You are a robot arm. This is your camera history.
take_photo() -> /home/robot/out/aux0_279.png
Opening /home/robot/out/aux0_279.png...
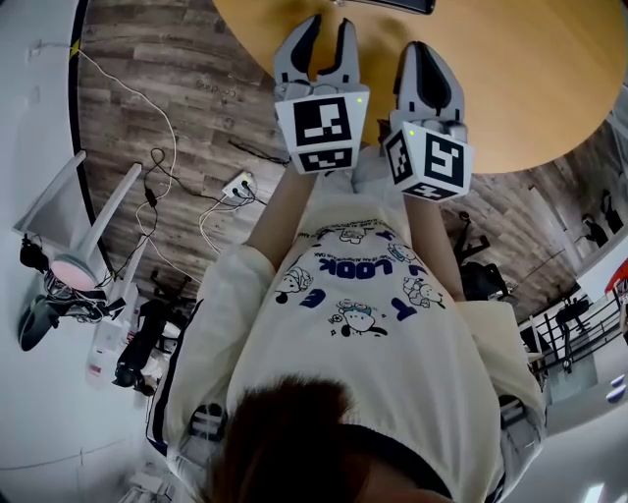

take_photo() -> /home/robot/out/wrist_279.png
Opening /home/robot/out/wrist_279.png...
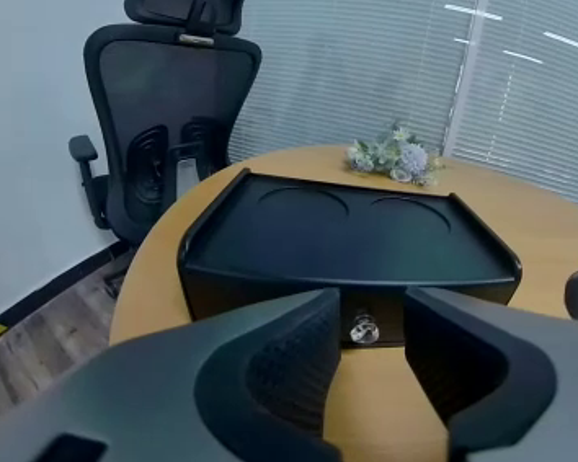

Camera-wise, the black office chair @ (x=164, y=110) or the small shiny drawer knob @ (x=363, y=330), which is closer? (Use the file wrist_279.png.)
the small shiny drawer knob
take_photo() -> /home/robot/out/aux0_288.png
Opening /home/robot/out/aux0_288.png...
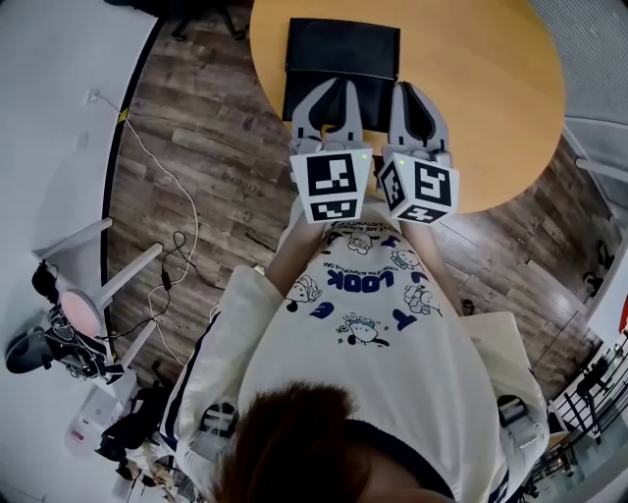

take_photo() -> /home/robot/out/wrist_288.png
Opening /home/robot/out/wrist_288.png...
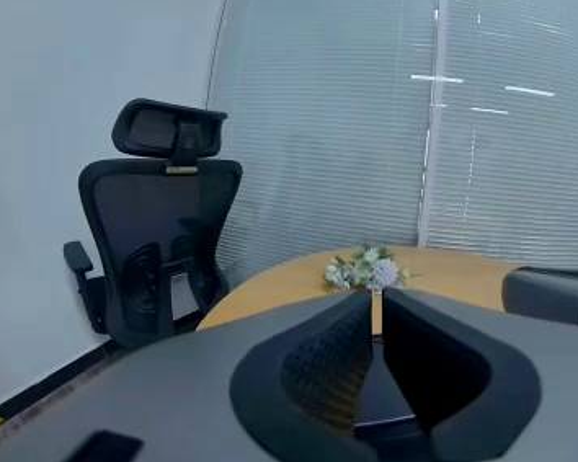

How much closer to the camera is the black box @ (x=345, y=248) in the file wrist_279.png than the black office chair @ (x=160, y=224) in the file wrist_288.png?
58 centimetres
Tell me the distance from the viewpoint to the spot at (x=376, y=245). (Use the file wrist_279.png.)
17 centimetres
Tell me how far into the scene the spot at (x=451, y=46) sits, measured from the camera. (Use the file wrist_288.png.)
59 centimetres
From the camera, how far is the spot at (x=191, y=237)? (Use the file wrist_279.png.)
15 centimetres
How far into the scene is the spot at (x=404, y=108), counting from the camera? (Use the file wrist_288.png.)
75 centimetres
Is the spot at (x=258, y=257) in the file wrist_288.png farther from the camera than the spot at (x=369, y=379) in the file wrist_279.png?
yes
